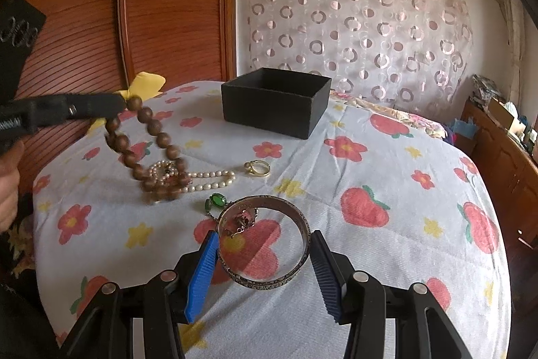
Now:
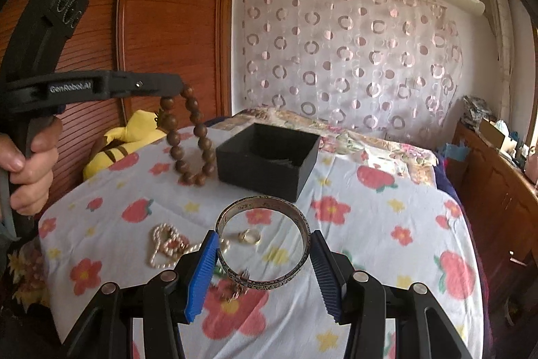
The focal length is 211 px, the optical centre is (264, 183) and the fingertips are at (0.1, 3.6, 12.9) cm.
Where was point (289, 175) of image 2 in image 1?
[300, 107]
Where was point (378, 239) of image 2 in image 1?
[400, 179]
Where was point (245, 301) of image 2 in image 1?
[252, 236]
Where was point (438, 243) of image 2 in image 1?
[459, 193]
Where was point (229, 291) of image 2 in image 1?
[233, 225]
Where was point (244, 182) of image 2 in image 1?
[252, 119]
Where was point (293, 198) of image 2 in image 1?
[305, 134]
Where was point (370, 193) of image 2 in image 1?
[386, 138]
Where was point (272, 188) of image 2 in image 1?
[283, 123]
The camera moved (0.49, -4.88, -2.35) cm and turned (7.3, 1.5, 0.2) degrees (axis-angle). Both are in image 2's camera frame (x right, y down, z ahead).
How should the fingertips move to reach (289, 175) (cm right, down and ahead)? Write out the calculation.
Match in image 1: (300, 107)
Lens distortion: too large to triangulate
Depth by eye ≈ 26.6 cm
Right of the camera = (x - centre x) × depth / focal length = (289 - 264) × 26.6 / 211 = 3.2 cm
Down from the camera = (y - centre y) × depth / focal length = (175 - 183) × 26.6 / 211 = -1.0 cm
Offset = (right, down, depth) - fingertips = (3.2, -1.0, 26.6) - (0.1, 3.6, 12.9) = (3.1, -4.6, 13.7) cm
Between the fingers? no
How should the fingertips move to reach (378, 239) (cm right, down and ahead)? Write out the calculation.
Match in image 1: (400, 179)
Lens distortion: too large to triangulate
Depth by eye ≈ 23.0 cm
Right of the camera ≈ 14.3 cm
Down from the camera ≈ 7.0 cm
Offset = (right, down, depth) - fingertips = (14.3, 7.0, 23.0) - (0.1, 3.6, 12.9) = (14.2, 3.4, 10.1) cm
Between the fingers? no
